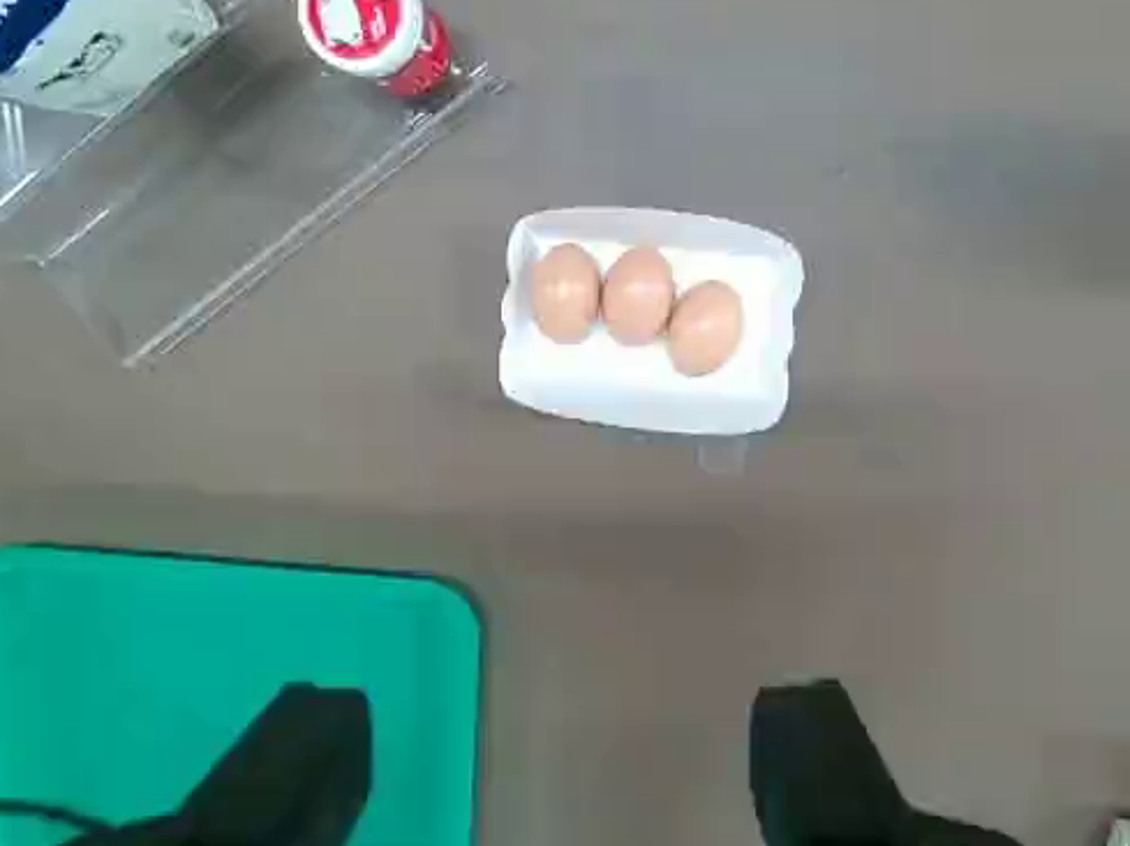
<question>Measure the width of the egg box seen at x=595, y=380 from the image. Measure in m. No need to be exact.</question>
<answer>Approx. 0.17 m.</answer>
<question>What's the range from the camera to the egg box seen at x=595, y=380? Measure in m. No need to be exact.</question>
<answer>Approx. 0.54 m.</answer>
